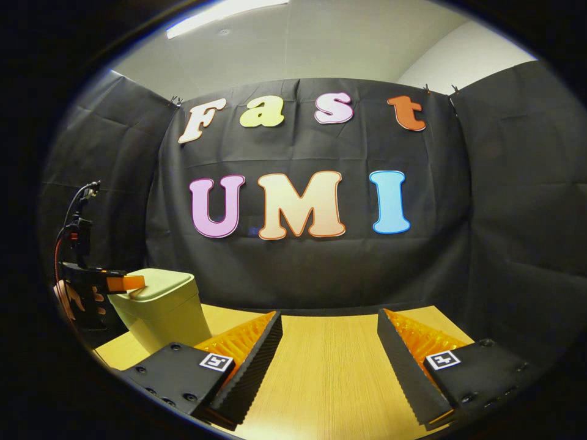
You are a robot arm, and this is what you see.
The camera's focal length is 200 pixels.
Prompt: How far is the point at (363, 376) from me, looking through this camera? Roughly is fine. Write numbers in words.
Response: thirty-one centimetres

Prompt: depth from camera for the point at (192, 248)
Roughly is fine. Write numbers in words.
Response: eighty-eight centimetres

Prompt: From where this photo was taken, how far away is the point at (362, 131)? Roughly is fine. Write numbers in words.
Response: eighty-four centimetres

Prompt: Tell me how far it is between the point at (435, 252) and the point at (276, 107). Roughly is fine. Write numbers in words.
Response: one hundred fourteen centimetres

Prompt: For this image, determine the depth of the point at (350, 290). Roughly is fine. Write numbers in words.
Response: eighty-one centimetres

